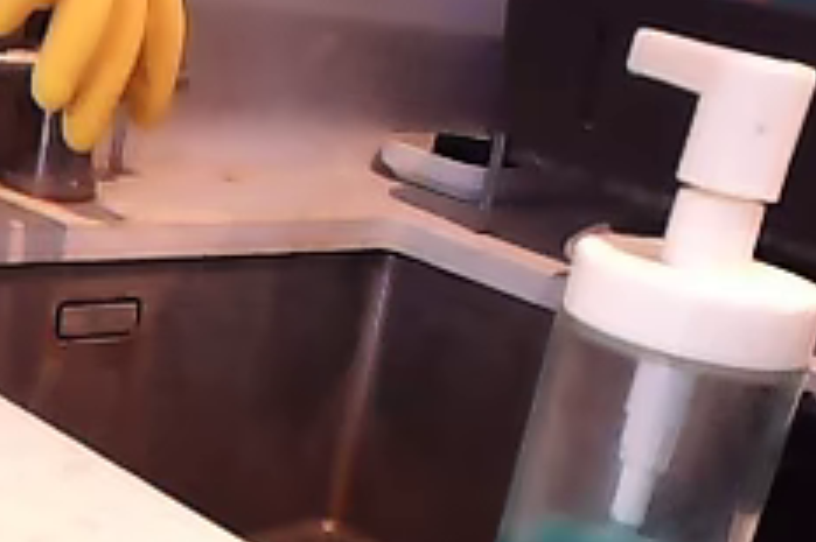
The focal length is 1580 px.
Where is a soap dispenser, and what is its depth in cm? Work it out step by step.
Location: (677, 361)
Edge pixels: (549, 358), (789, 421)
Span in pixels = sqrt((789 - 549)**2 + (421 - 358)**2) = 248 px
True span ~ 5.8 cm
Distance = focal length * true span / span in pixels = 1580 * 5.8 / 248 = 37.0 cm
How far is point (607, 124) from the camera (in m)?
0.885
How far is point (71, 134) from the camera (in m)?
0.727
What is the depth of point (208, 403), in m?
0.920
